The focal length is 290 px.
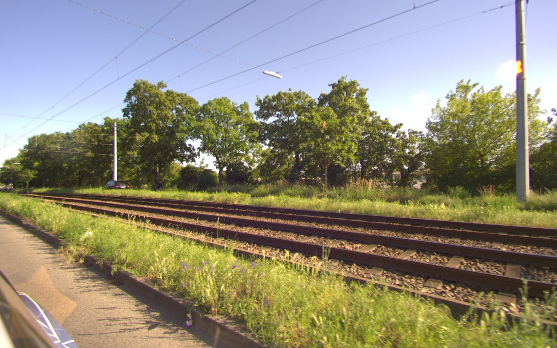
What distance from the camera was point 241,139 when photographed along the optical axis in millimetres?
36632

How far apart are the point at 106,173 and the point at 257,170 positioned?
2639 centimetres

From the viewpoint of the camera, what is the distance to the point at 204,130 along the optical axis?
31.0m

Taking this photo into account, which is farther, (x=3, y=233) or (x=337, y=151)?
(x=337, y=151)

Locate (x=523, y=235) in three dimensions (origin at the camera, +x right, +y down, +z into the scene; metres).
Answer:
(5.41, 1.33, 6.28)

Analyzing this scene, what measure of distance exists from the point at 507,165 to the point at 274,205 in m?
16.9

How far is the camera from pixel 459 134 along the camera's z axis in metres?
23.1

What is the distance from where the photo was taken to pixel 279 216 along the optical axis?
364 inches

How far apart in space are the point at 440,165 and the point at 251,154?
25.1m

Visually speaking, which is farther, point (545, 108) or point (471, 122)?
point (471, 122)

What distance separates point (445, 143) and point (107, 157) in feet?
171

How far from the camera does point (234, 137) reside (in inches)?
1308

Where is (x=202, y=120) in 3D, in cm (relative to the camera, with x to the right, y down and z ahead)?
(-879, -624, 3525)

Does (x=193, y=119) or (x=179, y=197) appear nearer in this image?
(x=179, y=197)

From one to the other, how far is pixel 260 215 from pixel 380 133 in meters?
18.9

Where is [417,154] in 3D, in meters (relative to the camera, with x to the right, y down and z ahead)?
(12.38, -1.54, 25.11)

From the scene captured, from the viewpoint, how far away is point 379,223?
27.0ft

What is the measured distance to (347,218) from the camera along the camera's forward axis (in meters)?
9.23

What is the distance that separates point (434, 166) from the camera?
22.0 metres

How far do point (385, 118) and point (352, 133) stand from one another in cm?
516

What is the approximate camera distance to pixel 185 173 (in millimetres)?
43170

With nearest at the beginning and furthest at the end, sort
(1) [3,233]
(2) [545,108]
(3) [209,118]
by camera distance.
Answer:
(1) [3,233]
(2) [545,108]
(3) [209,118]

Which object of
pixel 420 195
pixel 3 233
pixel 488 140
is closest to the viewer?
pixel 3 233
